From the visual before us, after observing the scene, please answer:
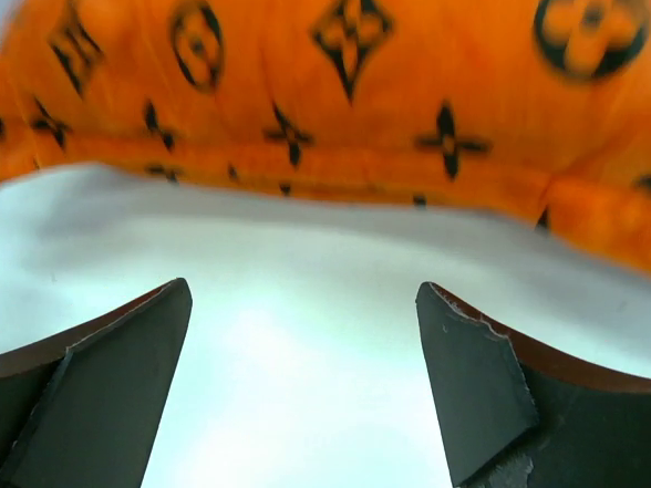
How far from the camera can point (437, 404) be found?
4.87 inches

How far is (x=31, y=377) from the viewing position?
67 millimetres

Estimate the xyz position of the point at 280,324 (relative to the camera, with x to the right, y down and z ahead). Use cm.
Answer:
(-4.6, 8.3, 44.4)

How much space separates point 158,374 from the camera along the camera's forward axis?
0.395 ft

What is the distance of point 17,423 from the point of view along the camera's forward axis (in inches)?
2.48

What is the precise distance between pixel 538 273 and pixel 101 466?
0.365 meters

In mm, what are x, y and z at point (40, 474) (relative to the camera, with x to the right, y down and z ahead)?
(-47, 38, 71)

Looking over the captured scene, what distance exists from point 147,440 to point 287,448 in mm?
310

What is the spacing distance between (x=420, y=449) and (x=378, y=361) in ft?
0.261

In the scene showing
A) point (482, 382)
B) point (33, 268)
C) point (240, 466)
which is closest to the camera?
point (482, 382)

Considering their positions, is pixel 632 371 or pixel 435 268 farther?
pixel 435 268

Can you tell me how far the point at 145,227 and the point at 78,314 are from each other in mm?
141

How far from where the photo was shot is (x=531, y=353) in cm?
8.7

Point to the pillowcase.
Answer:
(343, 81)

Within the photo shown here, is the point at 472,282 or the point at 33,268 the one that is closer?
the point at 472,282

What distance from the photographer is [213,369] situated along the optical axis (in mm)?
452

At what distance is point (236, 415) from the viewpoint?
424 millimetres

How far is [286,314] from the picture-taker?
17.56 inches
